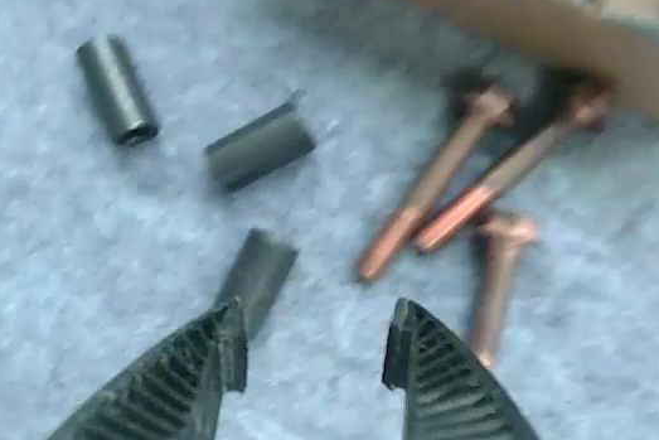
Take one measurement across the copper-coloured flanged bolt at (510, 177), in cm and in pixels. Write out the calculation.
Actual size ≈ 7.0 cm
Endpoints: (429, 251), (604, 93)
Apparent size = sqrt((604 - 429)^2 + (251 - 93)^2) = 236 px
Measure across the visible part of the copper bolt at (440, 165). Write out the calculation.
Actual size ≈ 6.6 cm
Endpoints: (364, 253), (505, 92)
Apparent size = sqrt((505 - 364)^2 + (253 - 92)^2) = 214 px
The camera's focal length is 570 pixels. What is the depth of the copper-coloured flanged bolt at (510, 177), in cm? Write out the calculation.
Distance = focal length * actual size / apparent size = 570 * 7.0 / 236 = 16.9 cm
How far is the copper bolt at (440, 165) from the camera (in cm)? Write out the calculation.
Distance = focal length * actual size / apparent size = 570 * 6.6 / 214 = 17.6 cm
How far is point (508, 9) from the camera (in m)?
0.160
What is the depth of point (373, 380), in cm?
18.7
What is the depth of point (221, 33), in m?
0.201
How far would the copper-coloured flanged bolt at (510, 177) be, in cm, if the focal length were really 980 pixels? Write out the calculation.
Distance = focal length * actual size / apparent size = 980 * 7.0 / 236 = 29.1 cm
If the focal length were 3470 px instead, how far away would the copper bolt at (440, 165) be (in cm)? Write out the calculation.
Distance = focal length * actual size / apparent size = 3470 * 6.6 / 214 = 107.0 cm
